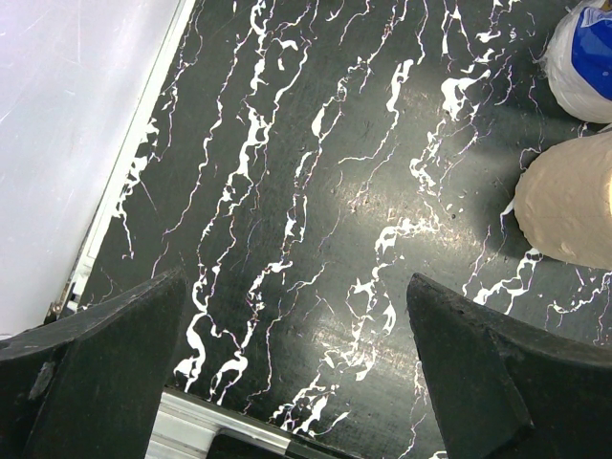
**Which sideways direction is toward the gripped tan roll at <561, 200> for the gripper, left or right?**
right

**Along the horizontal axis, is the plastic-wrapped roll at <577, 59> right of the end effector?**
yes

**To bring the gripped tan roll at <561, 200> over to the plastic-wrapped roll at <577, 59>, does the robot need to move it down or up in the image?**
up

